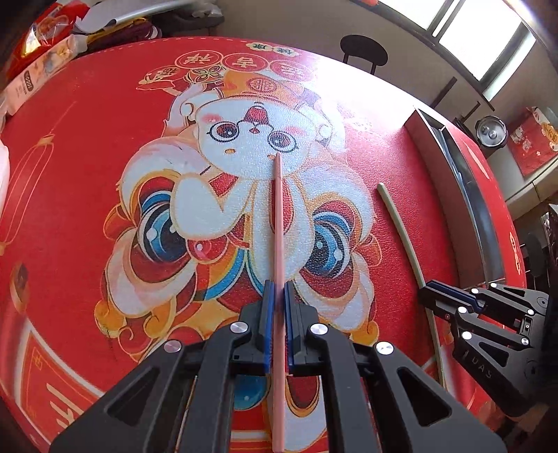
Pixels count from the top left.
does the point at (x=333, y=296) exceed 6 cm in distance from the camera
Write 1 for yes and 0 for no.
1
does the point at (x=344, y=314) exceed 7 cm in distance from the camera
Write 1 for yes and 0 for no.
1
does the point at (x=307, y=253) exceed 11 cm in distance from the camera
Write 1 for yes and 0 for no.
1
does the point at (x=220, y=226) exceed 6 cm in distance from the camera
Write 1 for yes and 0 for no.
1
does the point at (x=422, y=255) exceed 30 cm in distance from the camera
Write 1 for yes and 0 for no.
0
